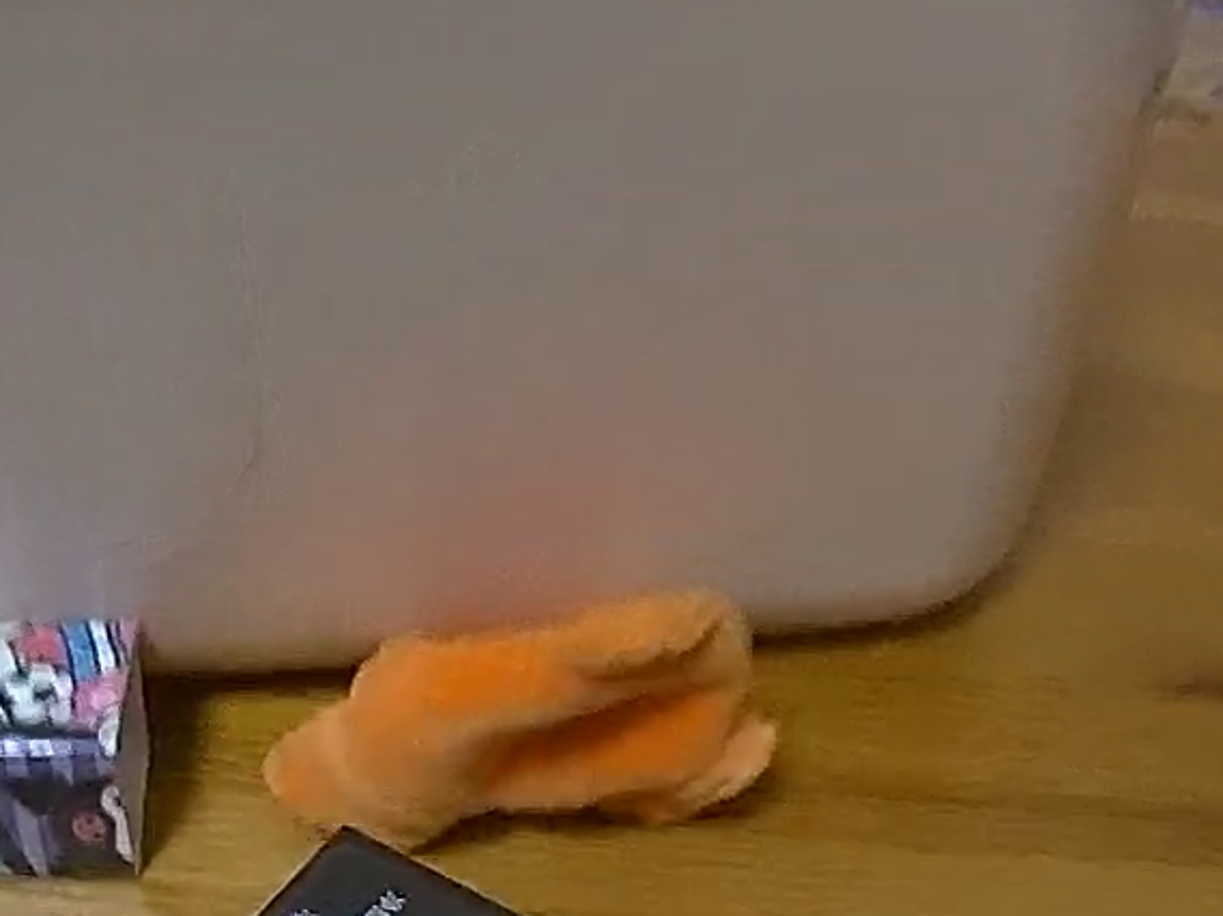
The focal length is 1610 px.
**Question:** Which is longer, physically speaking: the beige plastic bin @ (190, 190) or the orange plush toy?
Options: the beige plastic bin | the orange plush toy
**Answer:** the beige plastic bin

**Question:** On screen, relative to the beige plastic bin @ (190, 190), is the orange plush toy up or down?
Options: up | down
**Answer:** down

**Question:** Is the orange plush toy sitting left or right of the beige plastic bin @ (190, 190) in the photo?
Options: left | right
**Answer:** right

